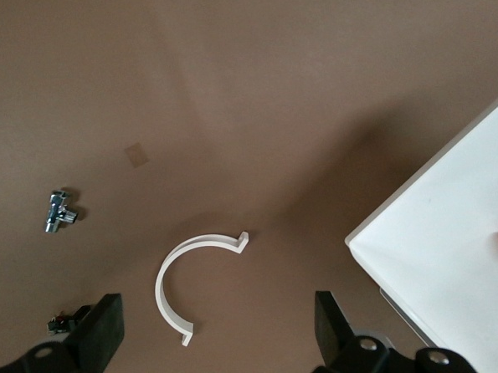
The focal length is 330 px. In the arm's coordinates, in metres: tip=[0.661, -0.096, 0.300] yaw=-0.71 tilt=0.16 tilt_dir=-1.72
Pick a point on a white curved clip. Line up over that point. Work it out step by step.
White curved clip: pixel (159, 291)
Where the gripper would land: (215, 172)
Error right in the image ≈ -0.088 m
Error up in the image ≈ -0.168 m
Image right, in the arm's axes = (cos(yaw), sin(yaw)) = (cos(-0.71), sin(-0.71)) = (0.758, -0.652)
Image up, in the arm's axes = (-sin(yaw), cos(yaw)) = (0.652, 0.758)
Move = error right * image right + error up * image up = -0.088 * (0.758, -0.652) + (-0.168) * (0.652, 0.758) = (-0.176, -0.070) m
Target = tip + move = (0.661, -0.096) + (-0.176, -0.070) = (0.485, -0.166) m
Distance to move = sqrt((-0.176)^2 + (-0.070)^2) = 0.189 m
Already lined up (within 0.02 m)? 0.189 >= 0.02, so no
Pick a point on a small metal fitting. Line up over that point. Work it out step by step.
Small metal fitting: pixel (59, 210)
Where the gripper would land: (215, 172)
Error right in the image ≈ -0.212 m
Error up in the image ≈ -0.039 m
Image right, in the arm's axes = (cos(yaw), sin(yaw)) = (cos(-0.71), sin(-0.71)) = (0.758, -0.652)
Image up, in the arm's axes = (-sin(yaw), cos(yaw)) = (0.652, 0.758)
Move = error right * image right + error up * image up = -0.212 * (0.758, -0.652) + (-0.039) * (0.652, 0.758) = (-0.186, 0.109) m
Target = tip + move = (0.661, -0.096) + (-0.186, 0.109) = (0.475, 0.013) m
Distance to move = sqrt((-0.186)^2 + 0.109^2) = 0.216 m
Already lined up (within 0.02 m)? 0.216 >= 0.02, so no
